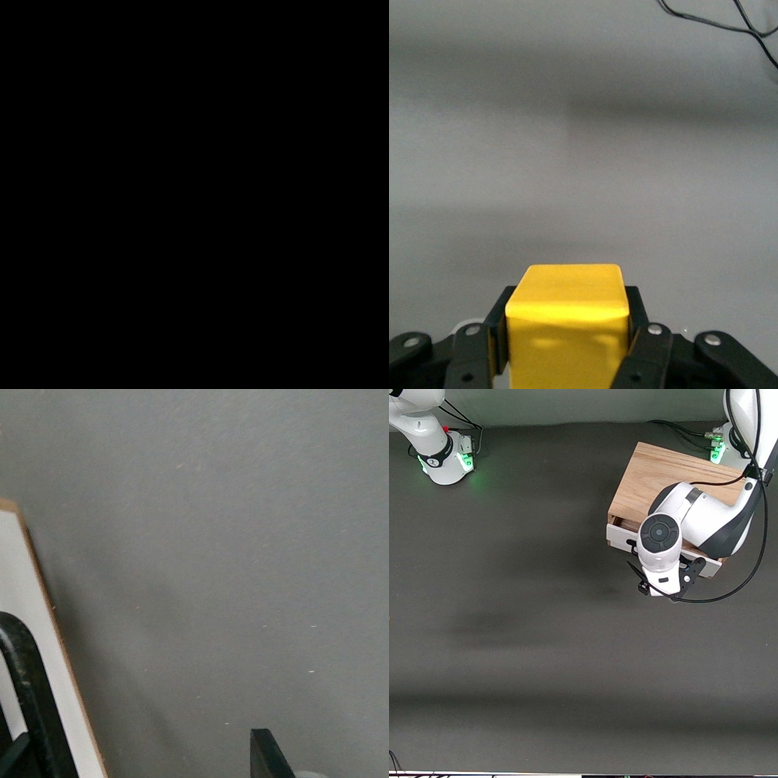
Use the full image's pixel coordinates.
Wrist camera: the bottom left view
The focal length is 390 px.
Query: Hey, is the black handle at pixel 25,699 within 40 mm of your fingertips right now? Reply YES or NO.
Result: NO
